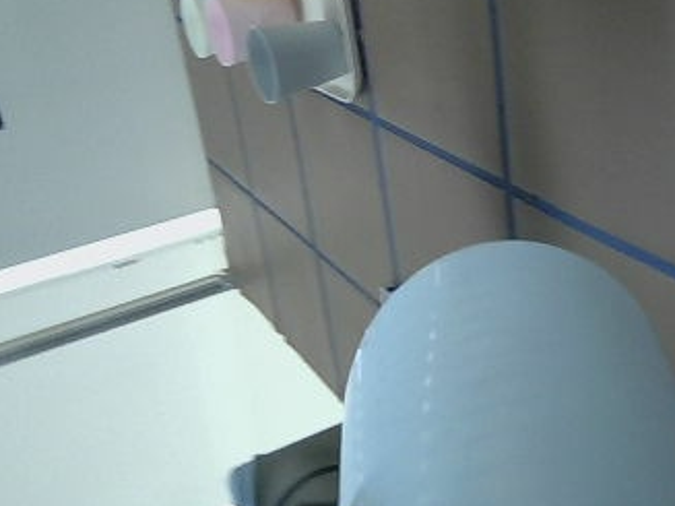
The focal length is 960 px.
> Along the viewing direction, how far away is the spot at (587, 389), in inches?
5.4 inches
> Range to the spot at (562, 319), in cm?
15.4 centimeters
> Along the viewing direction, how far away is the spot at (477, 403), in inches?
5.4 inches
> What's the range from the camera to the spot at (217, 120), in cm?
150.1 centimeters
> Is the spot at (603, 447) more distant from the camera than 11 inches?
no
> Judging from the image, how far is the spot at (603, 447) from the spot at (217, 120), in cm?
141.3 centimeters
